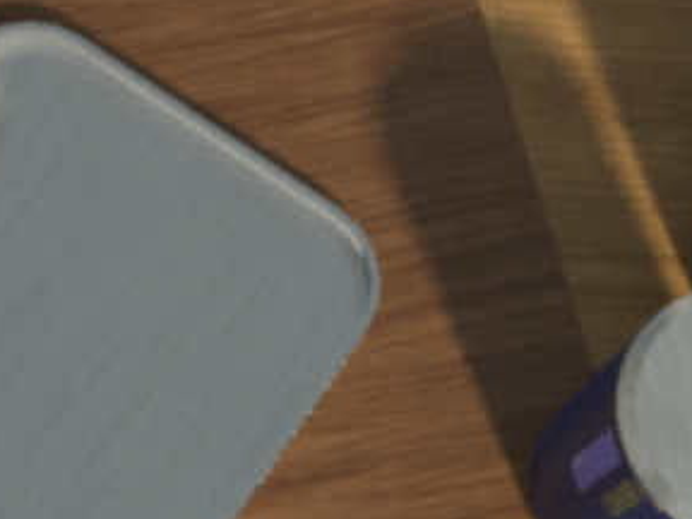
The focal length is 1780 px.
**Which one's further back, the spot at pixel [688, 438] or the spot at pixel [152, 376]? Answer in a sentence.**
That's the spot at pixel [152, 376].

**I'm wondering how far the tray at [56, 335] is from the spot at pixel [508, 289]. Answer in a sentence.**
It's about 0.154 meters.

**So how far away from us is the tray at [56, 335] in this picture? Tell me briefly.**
Depth: 0.589 meters.

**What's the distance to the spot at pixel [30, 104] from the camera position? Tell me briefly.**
Close to 0.614 meters.

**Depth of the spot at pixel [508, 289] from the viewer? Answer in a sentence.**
It's about 0.619 meters away.

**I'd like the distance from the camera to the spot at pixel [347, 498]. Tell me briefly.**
About 0.588 meters.

